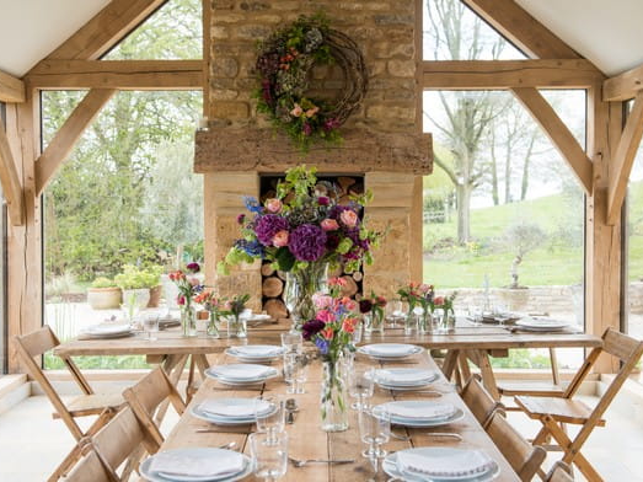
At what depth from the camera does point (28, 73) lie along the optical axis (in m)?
5.74

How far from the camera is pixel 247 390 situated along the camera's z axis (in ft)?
8.59

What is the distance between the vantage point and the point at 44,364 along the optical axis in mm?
5883

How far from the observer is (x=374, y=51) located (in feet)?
17.0

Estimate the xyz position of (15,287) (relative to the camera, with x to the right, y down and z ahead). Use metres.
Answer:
(-2.40, 0.36, 5.75)

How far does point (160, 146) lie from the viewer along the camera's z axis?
5.96 meters

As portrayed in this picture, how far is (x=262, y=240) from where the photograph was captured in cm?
313

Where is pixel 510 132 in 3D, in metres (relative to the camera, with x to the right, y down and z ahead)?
(1.52, -0.87, 5.95)

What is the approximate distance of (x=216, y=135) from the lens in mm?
5057

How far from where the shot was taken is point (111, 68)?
19.0ft

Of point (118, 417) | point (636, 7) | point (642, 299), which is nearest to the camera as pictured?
point (118, 417)

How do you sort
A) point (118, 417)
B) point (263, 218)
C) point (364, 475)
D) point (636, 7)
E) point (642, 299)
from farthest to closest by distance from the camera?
1. point (642, 299)
2. point (636, 7)
3. point (263, 218)
4. point (118, 417)
5. point (364, 475)

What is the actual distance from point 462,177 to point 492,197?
0.94 ft

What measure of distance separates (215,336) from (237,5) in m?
2.55

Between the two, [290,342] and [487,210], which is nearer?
[290,342]

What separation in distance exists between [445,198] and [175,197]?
7.16 ft

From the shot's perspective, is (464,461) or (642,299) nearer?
(464,461)

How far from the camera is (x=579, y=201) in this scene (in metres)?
5.95

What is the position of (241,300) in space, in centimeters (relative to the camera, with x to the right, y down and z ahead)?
(-40, 30, 368)

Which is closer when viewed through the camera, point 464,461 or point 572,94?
point 464,461

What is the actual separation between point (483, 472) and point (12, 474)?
3140 millimetres

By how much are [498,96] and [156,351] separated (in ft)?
12.1

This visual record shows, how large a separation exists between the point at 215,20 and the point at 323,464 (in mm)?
3944
